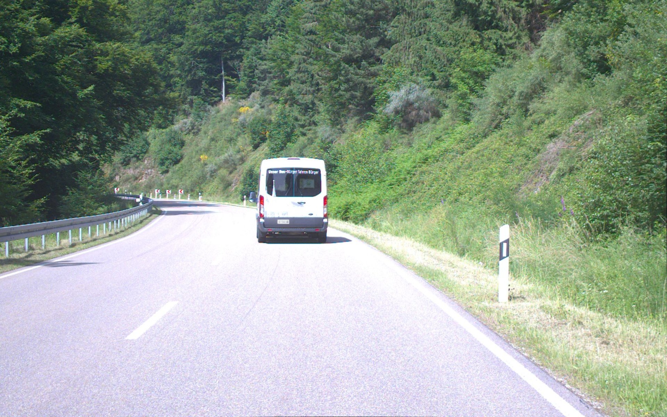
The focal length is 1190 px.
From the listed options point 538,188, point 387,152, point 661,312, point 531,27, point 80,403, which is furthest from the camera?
point 387,152

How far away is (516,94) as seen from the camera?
52.2m

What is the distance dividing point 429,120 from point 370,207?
19862 millimetres

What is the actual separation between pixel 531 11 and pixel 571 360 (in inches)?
2260

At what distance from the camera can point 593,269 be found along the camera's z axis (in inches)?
782

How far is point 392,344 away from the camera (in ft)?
38.8

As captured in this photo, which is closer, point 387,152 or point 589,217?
point 589,217

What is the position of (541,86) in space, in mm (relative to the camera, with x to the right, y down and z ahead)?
(8791, -4906, 49903)

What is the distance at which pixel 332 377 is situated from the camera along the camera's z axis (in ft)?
32.0

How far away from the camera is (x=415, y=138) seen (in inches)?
2889

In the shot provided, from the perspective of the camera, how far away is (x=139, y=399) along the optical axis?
867cm

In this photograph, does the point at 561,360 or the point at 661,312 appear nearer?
the point at 561,360

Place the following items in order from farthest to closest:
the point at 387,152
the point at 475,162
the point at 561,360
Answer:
the point at 387,152 → the point at 475,162 → the point at 561,360

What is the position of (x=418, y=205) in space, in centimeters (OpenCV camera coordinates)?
(353, 5, 4839)

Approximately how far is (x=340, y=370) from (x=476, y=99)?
5383 cm

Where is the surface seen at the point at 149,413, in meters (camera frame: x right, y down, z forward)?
(-1.25, 1.42, 8.17)

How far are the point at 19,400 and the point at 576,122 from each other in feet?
112

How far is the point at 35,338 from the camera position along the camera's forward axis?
39.9 ft

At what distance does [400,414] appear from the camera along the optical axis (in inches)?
323

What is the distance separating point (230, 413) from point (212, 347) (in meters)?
3.46

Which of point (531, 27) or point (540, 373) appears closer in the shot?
point (540, 373)

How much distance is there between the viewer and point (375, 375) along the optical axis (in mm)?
9912

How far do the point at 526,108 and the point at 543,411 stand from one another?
36679mm
